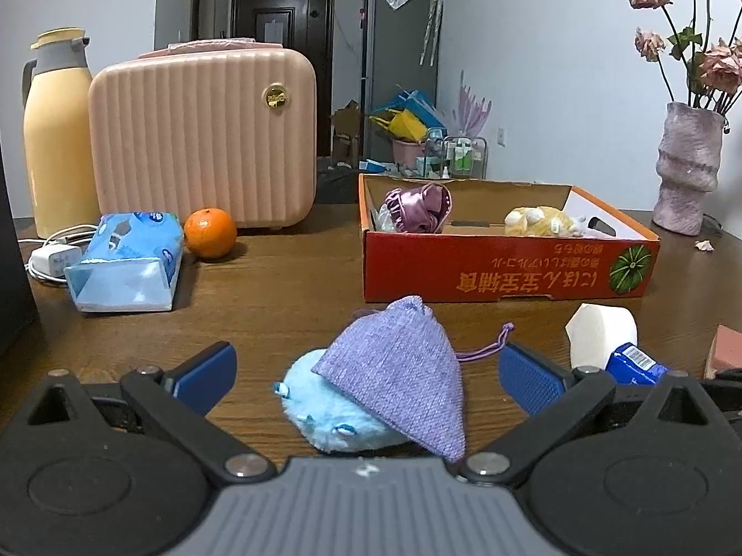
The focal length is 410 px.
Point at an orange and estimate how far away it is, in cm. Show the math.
Location: (209, 233)
Edges: (206, 207), (215, 260)
Span in the image = sqrt((215 - 206)**2 + (260 - 207)**2) = 54 px
Physical span ~ 6.1 cm
Distance = focal length * physical span / span in the image = 410 * 6.1 / 54 = 46.3 cm
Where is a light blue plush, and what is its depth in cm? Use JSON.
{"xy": [321, 410], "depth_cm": 20.1}
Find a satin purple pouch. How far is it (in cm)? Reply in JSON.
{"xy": [420, 206], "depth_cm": 38.9}
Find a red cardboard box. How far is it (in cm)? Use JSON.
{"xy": [509, 273], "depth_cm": 37.4}
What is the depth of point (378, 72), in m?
2.887
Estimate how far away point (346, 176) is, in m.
1.328
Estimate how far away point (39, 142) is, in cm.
42.9
